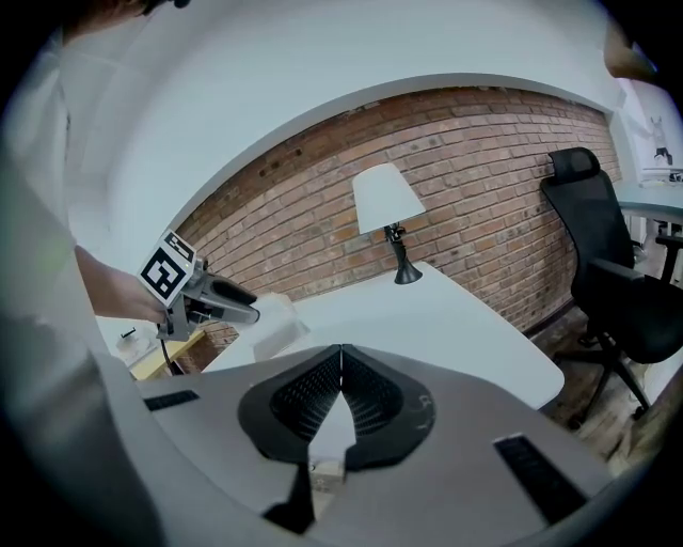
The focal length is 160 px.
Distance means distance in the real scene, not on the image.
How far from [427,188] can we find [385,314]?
52.2 cm

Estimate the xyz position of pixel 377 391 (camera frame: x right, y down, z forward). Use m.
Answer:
(0.016, 0.057, 0.065)

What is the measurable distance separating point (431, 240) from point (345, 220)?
0.364 m

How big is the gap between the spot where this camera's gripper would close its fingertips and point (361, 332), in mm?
267

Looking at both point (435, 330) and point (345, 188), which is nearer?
point (435, 330)

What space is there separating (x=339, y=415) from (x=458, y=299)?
31.7 centimetres

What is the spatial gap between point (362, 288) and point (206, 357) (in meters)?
1.513

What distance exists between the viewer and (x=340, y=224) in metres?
0.649

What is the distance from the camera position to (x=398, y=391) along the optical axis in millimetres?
53

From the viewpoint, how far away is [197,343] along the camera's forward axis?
40.92 inches

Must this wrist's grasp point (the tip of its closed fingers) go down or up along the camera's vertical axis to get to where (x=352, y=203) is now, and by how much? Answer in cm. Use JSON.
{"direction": "up", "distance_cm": 32.2}

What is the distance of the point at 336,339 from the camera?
0.366 meters

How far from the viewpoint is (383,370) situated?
68 millimetres

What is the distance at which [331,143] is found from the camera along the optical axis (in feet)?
1.857

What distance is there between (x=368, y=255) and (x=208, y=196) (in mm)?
866

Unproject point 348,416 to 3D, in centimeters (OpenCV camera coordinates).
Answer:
(0.8, 19.4, 17.4)

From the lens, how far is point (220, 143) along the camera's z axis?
48.6cm

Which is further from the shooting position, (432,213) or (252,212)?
(252,212)

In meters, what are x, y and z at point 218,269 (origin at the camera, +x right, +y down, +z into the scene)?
(-0.726, -0.006, 0.812)

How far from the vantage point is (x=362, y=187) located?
1.422 ft

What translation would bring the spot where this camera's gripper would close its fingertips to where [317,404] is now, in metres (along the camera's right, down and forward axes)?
(-0.006, 0.019, -0.034)

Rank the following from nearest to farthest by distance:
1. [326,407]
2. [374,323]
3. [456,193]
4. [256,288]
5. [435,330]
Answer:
1. [326,407]
2. [435,330]
3. [374,323]
4. [456,193]
5. [256,288]

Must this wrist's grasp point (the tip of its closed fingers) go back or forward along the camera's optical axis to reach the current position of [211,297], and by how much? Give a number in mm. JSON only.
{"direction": "forward", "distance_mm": 93}

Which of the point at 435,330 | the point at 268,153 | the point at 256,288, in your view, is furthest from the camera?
the point at 256,288

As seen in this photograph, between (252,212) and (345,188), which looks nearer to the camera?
(345,188)

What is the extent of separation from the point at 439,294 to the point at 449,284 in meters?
0.051

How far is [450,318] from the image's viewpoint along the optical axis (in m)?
0.268
